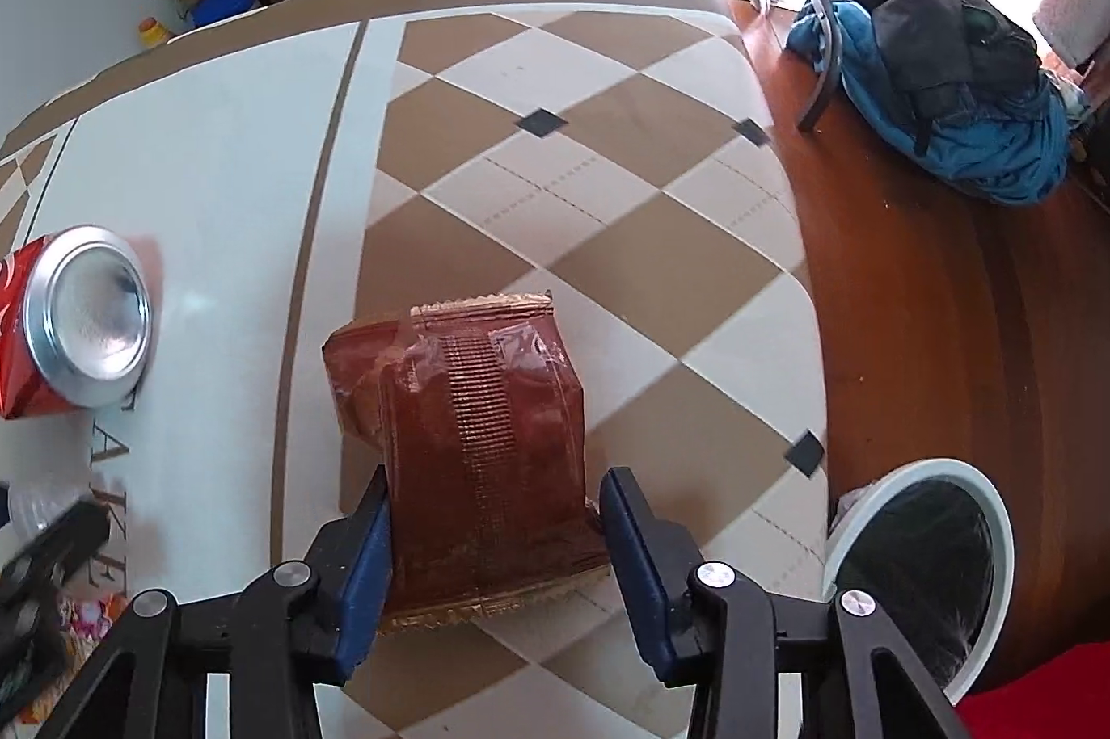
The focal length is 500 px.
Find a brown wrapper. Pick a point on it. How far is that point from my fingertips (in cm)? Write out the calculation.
Where the fingertips would meet: at (505, 488), depth ≈ 12.9 cm
Brown wrapper: at (479, 449), depth ≈ 10.8 cm
Ahead = object depth - fingertip depth = 10.8 - 12.9 = -2.1 cm
Right of the fingertips ≈ -0.6 cm
Down from the fingertips ≈ -1.5 cm
Total distance = sqrt(ahead^2 + right^2 + down^2) = sqrt((-2.1)^2 + (-0.6)^2 + (-1.5)^2) = 2.6 cm
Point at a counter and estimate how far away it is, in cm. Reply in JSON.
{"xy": [588, 191], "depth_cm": 15.9}
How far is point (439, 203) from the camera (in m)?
0.164
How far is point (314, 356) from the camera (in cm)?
15.4
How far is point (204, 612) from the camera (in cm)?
6.8
